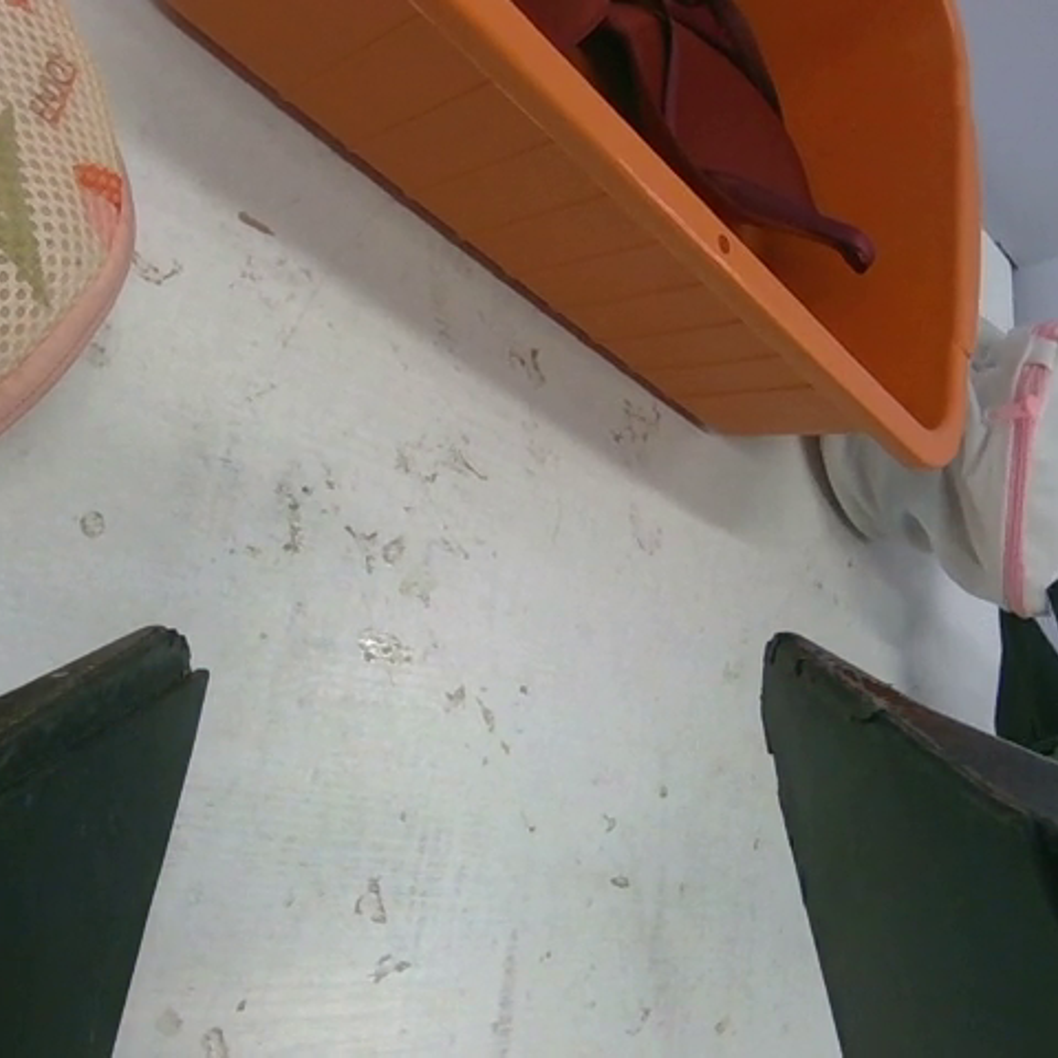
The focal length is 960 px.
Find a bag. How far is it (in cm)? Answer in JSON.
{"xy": [988, 512], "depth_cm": 46.9}
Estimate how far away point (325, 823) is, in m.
0.29
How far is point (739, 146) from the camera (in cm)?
45.6
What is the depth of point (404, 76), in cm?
26.4
